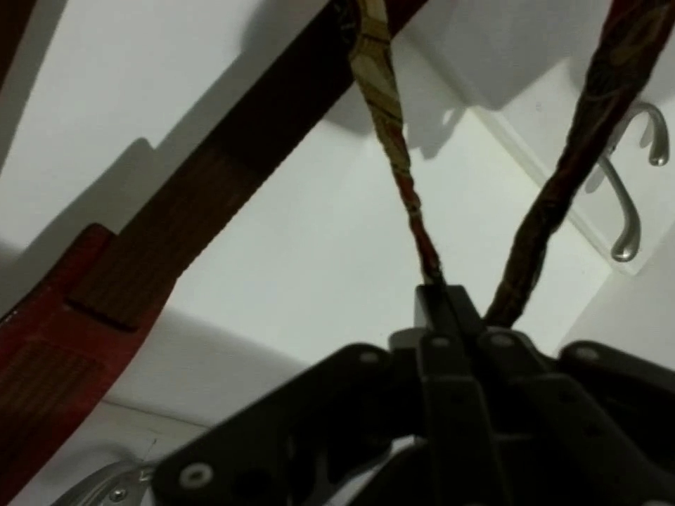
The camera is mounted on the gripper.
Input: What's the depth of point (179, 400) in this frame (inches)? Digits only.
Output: 10.0
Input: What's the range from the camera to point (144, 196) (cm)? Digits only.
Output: 20.7
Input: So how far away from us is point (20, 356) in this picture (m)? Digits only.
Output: 0.174
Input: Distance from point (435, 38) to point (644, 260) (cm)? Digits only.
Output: 25.0
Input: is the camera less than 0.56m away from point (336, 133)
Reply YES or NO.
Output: YES
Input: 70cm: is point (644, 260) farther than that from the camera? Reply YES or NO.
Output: NO
